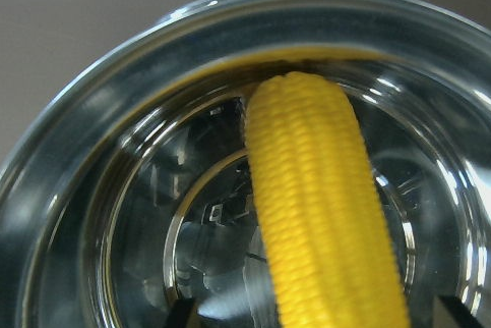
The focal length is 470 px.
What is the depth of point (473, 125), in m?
0.197
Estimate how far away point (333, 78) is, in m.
0.209
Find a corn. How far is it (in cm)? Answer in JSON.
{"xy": [341, 303], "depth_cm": 18.0}
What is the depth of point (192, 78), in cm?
16.4
